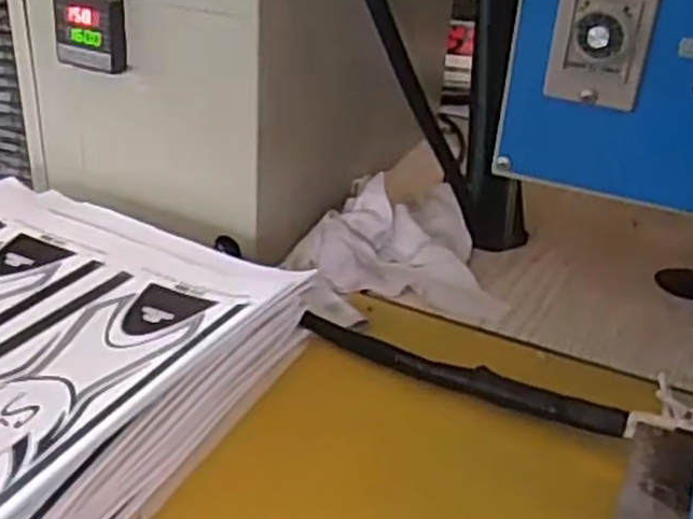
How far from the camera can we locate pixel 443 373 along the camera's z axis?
528 mm

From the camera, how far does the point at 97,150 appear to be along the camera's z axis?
2.043ft

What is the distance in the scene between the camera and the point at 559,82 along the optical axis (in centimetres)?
55.9

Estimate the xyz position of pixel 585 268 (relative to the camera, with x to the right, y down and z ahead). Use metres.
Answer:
(0.186, 0.007, 0.677)

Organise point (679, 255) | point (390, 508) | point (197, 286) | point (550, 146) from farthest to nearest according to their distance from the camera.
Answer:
point (679, 255) → point (550, 146) → point (197, 286) → point (390, 508)

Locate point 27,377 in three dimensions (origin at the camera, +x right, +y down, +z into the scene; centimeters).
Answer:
(-16.5, 6.1, 43.2)

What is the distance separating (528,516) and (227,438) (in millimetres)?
168

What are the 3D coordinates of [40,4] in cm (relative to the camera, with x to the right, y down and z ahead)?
(-21.7, -18.1, 59.3)

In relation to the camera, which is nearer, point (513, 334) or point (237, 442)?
point (237, 442)

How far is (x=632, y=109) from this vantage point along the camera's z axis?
0.55 meters

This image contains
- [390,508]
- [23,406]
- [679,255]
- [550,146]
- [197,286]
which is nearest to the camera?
[23,406]

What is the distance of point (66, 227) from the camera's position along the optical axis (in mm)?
569

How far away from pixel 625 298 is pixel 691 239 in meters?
0.11

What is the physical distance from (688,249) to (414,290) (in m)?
0.23

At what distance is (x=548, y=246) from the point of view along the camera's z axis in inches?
27.74

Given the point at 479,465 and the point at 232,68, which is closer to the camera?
the point at 479,465

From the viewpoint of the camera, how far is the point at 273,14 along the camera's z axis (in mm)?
532

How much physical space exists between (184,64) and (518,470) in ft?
1.09

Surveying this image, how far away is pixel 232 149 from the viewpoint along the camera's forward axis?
0.58 m

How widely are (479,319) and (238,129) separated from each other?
0.21 m

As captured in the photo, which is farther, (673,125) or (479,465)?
(673,125)

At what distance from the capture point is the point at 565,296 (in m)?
0.64

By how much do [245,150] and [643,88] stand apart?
0.26 meters
